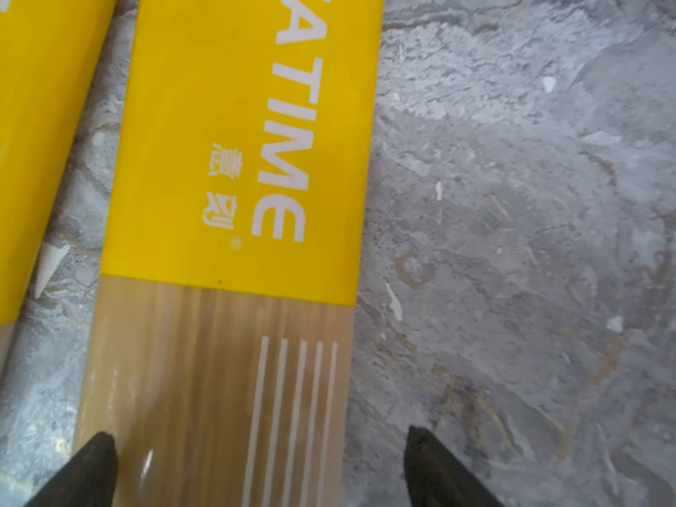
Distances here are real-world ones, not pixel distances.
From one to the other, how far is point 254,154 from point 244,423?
7.2cm

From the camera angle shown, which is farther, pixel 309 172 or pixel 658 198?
pixel 658 198

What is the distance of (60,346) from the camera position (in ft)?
0.345

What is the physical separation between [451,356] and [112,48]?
6.44 inches

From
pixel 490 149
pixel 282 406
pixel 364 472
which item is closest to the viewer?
pixel 282 406

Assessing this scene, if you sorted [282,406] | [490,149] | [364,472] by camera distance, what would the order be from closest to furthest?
1. [282,406]
2. [364,472]
3. [490,149]

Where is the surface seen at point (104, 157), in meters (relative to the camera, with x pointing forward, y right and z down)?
(0.113, -0.084, -0.032)

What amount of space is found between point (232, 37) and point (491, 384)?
0.464ft

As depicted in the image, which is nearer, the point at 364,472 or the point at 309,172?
the point at 309,172

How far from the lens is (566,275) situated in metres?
0.154

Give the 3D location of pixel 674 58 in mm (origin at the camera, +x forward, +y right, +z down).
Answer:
(172, 129, -72)

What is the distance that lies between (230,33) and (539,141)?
12.2 cm

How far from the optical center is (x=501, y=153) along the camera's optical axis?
15.2 cm

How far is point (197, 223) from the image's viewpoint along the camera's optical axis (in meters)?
0.097

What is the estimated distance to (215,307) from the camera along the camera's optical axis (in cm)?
9.6

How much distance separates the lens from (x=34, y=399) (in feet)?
0.334

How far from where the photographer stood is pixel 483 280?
5.75 inches

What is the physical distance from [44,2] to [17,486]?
0.145 m

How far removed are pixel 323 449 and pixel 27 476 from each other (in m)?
0.099

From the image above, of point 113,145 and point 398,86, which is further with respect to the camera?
point 398,86

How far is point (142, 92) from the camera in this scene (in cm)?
9.6

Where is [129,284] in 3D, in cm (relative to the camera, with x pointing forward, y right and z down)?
(9.1, -5.9, 0.8)

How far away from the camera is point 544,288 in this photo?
15.1 cm
